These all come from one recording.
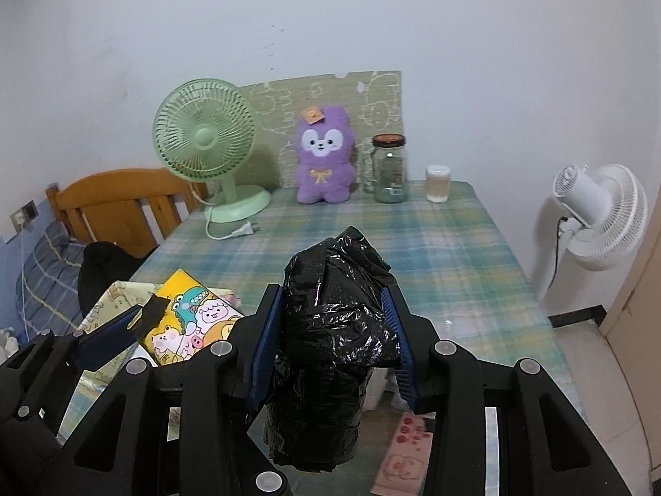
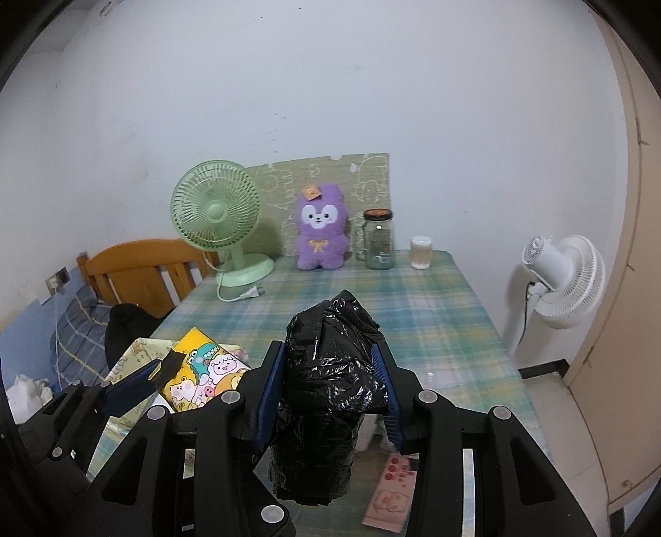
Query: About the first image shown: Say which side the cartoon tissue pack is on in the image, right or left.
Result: Left.
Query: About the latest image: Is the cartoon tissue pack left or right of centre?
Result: Left.
